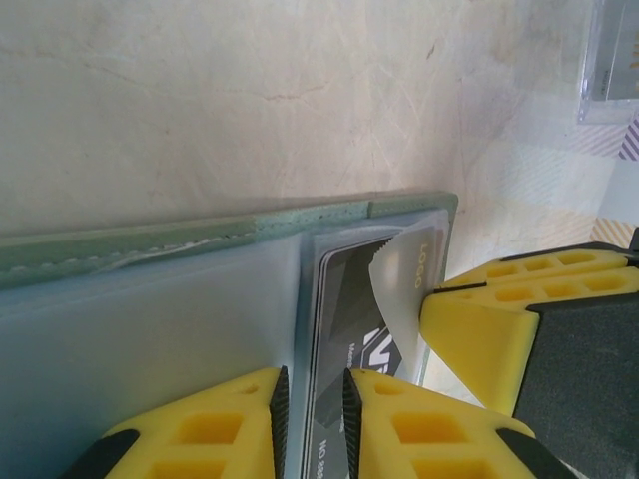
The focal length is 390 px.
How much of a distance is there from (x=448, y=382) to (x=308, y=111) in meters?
0.20

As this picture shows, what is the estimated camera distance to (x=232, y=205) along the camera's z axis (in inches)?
3.10

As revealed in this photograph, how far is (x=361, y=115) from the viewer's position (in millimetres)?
100

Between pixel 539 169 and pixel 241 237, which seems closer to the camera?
pixel 241 237

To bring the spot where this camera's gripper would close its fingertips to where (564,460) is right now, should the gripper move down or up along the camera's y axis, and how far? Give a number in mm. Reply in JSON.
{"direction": "down", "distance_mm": 27}

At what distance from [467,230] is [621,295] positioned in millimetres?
83

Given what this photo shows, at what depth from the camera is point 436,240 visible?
13.1cm

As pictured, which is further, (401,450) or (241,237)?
(241,237)

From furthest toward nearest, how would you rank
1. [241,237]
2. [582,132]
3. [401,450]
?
1. [582,132]
2. [241,237]
3. [401,450]

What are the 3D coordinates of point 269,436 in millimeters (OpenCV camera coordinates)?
(-8, 33, 66)

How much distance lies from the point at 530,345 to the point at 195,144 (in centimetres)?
9.9

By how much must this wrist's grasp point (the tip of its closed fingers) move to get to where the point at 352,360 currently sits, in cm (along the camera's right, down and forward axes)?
(1.0, -0.1, 1.8)

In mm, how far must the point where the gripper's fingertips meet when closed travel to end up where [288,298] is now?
23

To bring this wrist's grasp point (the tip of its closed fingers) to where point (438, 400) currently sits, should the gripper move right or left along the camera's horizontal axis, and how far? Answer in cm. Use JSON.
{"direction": "right", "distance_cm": 2.2}

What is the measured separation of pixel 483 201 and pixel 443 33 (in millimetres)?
90

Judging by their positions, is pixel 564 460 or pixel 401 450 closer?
pixel 401 450

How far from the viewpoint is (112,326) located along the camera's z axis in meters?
0.07

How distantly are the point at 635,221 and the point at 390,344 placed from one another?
623 millimetres

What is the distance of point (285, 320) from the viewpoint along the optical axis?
9.3cm

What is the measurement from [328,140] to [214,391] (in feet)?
0.20

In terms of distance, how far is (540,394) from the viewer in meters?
0.11

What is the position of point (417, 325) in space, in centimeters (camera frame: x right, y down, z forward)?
(3.6, 3.0, 13.6)

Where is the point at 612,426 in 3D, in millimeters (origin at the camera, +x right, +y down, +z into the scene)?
(79, 49, 103)

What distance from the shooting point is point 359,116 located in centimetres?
10.0

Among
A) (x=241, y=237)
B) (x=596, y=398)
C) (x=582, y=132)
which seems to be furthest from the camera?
(x=582, y=132)

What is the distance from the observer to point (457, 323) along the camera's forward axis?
122 millimetres

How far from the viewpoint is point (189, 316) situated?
75mm
